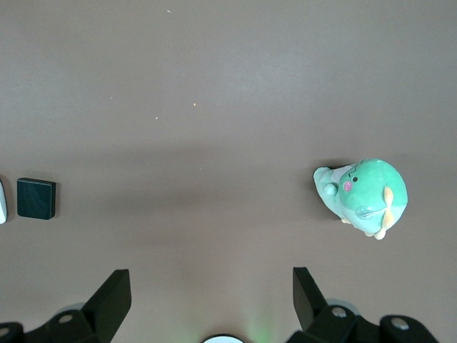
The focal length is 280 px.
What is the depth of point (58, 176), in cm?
59.6
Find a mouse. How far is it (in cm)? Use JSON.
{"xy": [2, 201], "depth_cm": 59.7}
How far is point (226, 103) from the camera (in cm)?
56.3
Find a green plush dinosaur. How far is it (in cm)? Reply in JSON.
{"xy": [363, 195], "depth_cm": 43.5}
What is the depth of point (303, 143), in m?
0.583
